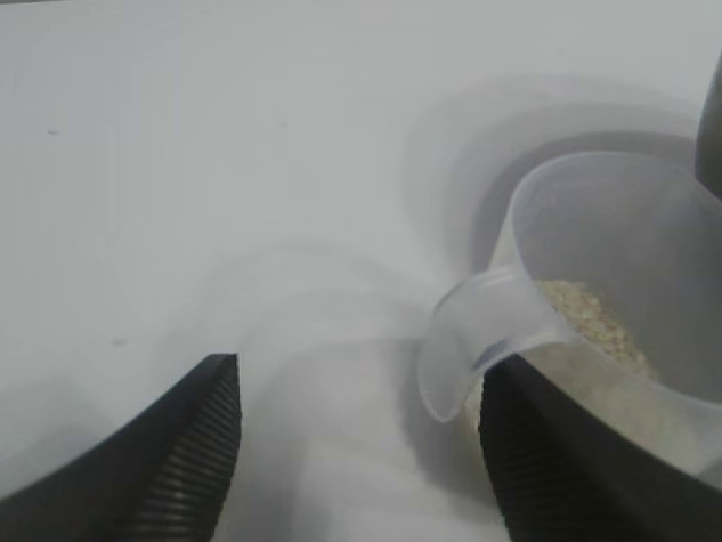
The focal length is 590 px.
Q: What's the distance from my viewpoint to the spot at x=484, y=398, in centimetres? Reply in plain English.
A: 12.2 cm.
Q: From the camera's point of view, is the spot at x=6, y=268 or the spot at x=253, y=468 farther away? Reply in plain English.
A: The spot at x=6, y=268 is deeper.
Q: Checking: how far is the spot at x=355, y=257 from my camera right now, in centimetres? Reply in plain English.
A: That's 21.7 cm.
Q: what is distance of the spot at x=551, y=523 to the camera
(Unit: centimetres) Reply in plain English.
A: 8.7 cm.
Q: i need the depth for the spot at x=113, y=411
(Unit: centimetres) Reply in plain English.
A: Roughly 17.0 cm from the viewpoint.
